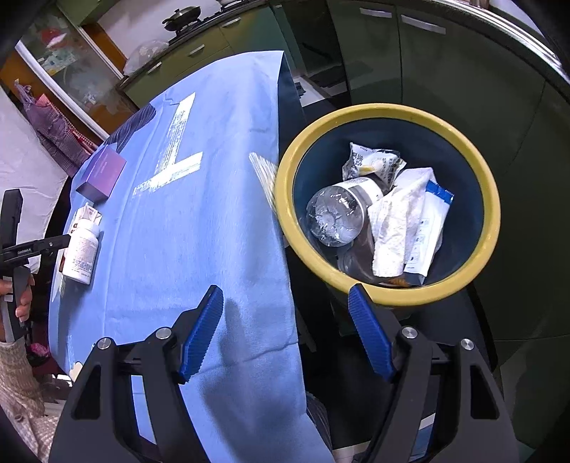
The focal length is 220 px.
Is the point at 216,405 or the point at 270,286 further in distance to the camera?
the point at 270,286

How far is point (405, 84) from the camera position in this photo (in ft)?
1.515

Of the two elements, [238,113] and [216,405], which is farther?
[238,113]

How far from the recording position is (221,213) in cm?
16.6

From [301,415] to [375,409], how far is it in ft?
2.362

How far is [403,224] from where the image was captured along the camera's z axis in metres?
0.197

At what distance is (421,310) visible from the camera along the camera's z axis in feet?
2.121

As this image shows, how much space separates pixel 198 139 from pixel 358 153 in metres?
0.199

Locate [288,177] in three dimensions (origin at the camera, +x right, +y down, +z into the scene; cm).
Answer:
(0.5, -5.7, 21.7)

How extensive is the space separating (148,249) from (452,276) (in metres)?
0.267

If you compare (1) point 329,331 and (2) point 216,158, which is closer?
(2) point 216,158

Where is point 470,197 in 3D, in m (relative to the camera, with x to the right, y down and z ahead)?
(0.204, -0.041, 0.172)

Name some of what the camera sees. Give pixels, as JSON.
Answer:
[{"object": "yellow-rimmed bin", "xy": [495, 199]}, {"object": "clear bottle", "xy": [338, 210]}, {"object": "pill bottle", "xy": [82, 245]}]

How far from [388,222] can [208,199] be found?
0.167 metres

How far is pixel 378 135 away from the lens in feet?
0.798

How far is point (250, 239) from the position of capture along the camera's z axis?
15.9cm

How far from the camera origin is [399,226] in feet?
0.645

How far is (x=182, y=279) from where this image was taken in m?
0.154
